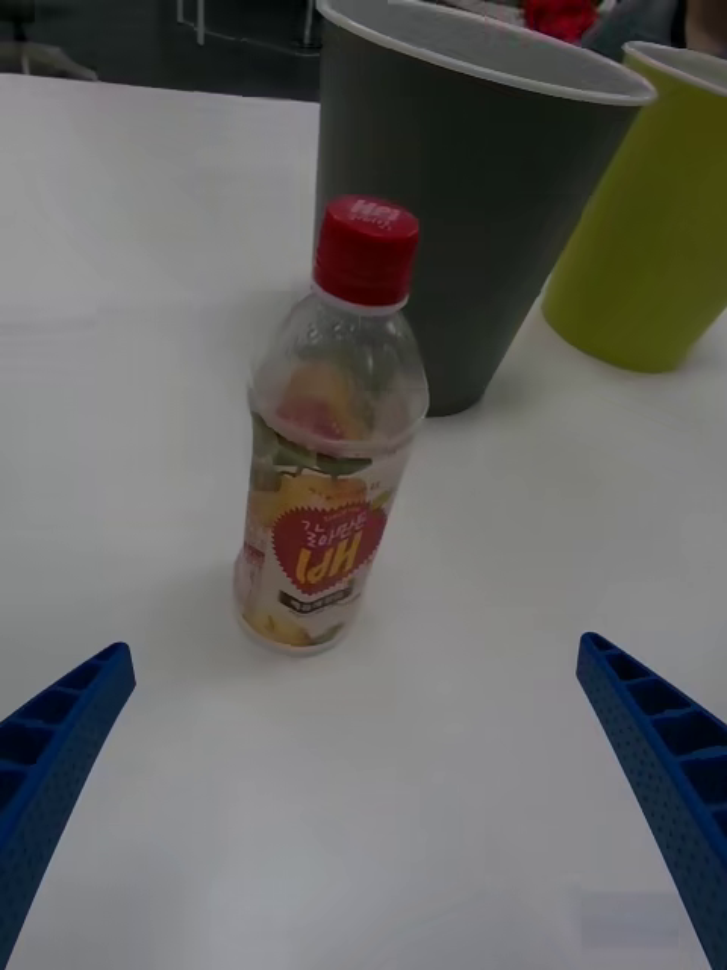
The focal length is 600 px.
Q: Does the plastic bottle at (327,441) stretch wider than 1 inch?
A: yes
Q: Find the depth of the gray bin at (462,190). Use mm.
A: 327 millimeters
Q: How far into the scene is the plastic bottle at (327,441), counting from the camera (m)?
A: 0.204 meters
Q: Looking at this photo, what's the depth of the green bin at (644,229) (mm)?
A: 493 millimeters
